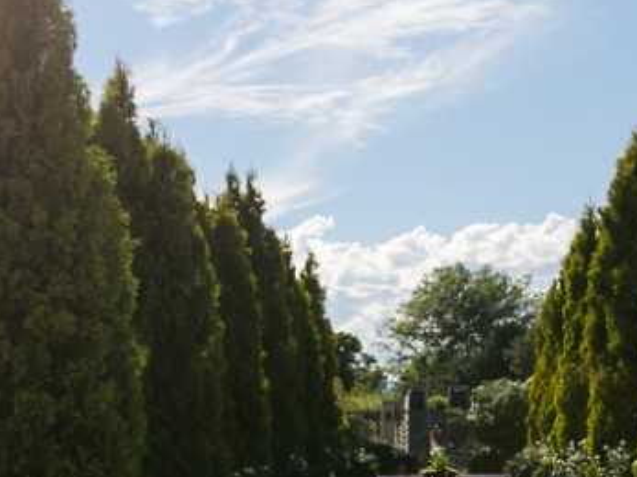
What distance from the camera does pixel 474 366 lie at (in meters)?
60.2

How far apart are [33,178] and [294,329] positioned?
43.7 feet

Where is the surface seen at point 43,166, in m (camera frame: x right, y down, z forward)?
(-2.00, -0.53, 9.83)

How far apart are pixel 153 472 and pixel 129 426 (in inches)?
90.7

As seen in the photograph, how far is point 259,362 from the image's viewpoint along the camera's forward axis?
1650 cm

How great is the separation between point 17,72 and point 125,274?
5.54 feet

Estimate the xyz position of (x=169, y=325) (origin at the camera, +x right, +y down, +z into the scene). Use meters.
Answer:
(-1.39, 0.82, 12.62)

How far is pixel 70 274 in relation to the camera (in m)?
9.74

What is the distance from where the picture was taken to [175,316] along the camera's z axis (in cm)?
1263

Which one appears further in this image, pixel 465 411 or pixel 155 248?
pixel 465 411

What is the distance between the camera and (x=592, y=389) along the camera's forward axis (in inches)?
676

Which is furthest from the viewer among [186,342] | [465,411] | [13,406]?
[465,411]

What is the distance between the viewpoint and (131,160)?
501 inches

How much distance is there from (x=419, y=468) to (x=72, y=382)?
80.8 feet

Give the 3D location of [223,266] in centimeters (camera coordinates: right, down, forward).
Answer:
(-120, 36, 1696)

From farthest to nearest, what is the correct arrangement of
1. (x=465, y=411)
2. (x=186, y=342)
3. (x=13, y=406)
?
(x=465, y=411) → (x=186, y=342) → (x=13, y=406)

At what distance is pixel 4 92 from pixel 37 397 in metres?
2.24

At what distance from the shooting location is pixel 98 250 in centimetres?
983

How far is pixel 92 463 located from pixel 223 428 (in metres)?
3.92

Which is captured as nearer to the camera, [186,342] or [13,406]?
[13,406]

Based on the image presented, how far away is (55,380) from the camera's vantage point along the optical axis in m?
9.69

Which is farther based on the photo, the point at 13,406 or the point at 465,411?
the point at 465,411

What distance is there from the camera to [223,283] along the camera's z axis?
1678 cm
